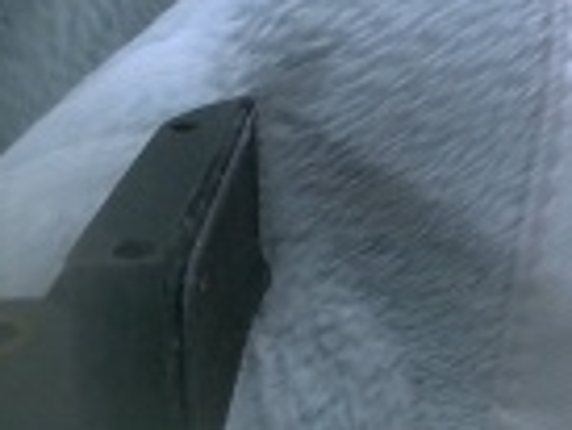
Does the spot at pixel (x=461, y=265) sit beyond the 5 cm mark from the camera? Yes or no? yes
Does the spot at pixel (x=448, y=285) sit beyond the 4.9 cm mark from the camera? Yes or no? yes
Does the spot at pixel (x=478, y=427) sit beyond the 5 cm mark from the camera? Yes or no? yes
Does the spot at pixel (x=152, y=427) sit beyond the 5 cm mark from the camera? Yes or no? yes
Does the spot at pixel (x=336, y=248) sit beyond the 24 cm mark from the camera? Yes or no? no
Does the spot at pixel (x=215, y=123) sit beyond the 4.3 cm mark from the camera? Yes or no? yes
